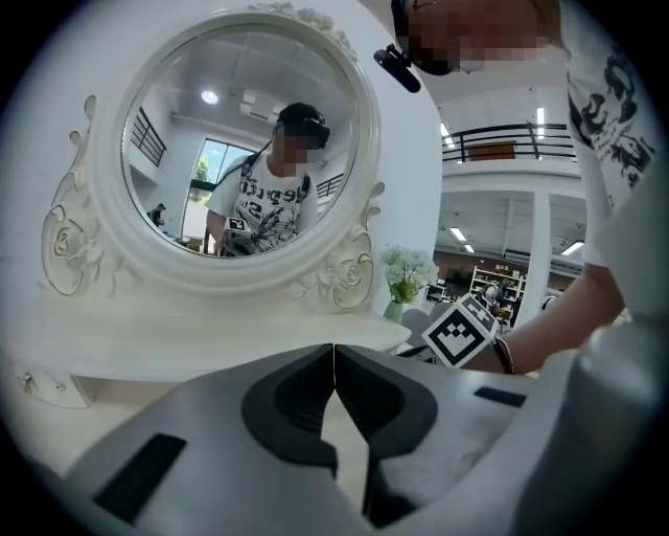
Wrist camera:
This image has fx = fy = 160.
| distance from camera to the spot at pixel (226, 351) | 160 millimeters |
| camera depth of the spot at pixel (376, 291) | 434 millimeters |
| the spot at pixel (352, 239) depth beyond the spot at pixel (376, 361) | 247 millimeters |
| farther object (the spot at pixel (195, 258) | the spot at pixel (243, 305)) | the spot at pixel (243, 305) |
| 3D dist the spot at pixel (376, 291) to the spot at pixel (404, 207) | 302 millimeters |
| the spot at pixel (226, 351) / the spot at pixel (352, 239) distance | 289 millimeters |
